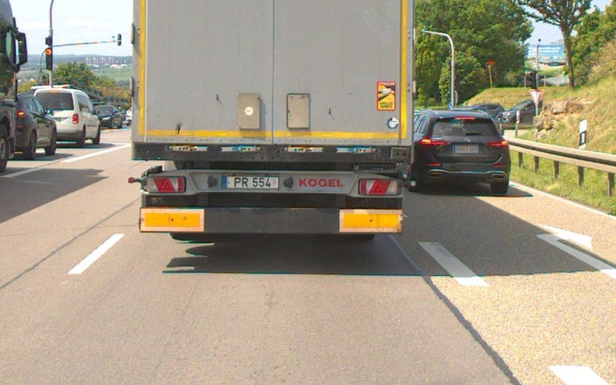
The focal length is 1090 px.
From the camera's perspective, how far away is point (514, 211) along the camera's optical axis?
16.4 m

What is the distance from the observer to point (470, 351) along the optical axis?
6903 millimetres

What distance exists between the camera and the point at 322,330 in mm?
7559

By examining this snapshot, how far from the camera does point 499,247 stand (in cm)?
1214

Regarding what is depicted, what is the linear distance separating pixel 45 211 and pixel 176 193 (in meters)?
5.84

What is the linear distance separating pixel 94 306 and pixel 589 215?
9.67m

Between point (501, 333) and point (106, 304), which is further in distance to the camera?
point (106, 304)

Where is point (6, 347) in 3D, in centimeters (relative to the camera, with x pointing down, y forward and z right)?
(93, 694, -190)

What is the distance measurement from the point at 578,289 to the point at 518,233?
13.9 feet

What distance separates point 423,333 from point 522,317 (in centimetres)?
98

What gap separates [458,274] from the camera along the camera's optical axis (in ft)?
33.2

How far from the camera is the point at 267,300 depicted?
28.4 feet

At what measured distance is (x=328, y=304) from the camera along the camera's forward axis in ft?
28.2

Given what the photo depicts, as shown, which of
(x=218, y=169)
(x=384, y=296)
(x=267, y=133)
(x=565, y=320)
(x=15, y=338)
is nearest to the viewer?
(x=15, y=338)

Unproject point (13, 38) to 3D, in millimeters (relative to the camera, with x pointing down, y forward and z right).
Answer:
(-3176, 23378, -6390)

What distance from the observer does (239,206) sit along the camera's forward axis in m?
10.7

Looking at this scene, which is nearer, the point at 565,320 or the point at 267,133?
the point at 565,320

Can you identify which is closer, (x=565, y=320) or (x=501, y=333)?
(x=501, y=333)

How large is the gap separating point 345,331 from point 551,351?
4.50ft

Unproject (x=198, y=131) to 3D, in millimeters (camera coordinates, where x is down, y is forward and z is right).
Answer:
(-520, 9708, -972)

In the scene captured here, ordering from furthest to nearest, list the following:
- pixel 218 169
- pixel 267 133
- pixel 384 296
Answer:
pixel 218 169 → pixel 267 133 → pixel 384 296

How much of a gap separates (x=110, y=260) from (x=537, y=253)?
14.9 ft

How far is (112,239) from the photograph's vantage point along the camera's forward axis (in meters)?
12.2
